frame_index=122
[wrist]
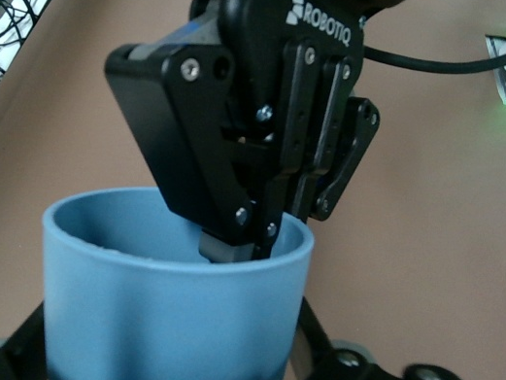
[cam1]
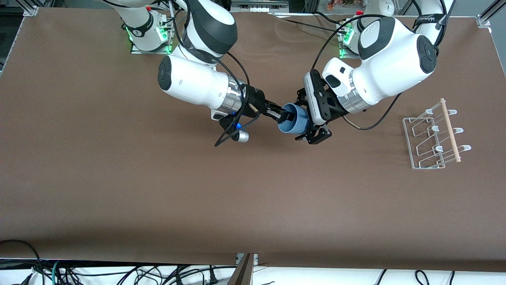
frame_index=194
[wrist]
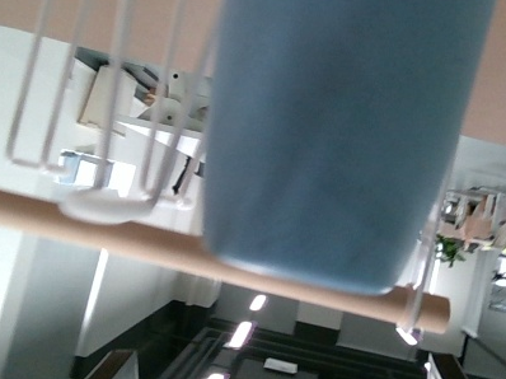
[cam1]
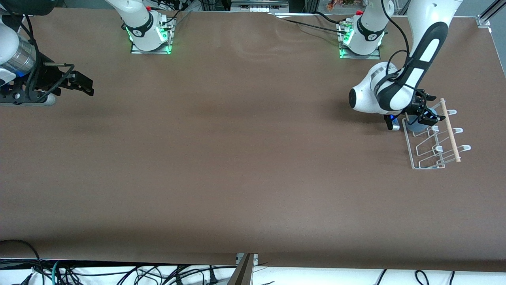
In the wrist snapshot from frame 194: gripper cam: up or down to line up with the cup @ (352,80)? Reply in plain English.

Move up in the image.

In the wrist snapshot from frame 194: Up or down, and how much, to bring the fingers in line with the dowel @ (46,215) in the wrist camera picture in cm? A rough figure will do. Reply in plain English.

I'd say 5 cm up.

